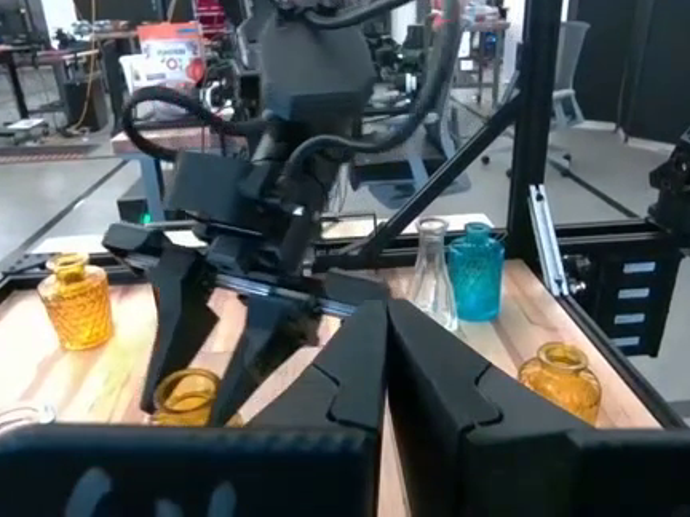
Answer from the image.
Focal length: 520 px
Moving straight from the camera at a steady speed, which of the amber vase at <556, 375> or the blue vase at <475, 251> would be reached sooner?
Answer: the amber vase
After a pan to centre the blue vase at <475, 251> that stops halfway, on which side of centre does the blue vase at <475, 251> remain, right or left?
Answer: right
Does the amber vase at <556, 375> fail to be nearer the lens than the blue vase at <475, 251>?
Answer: no
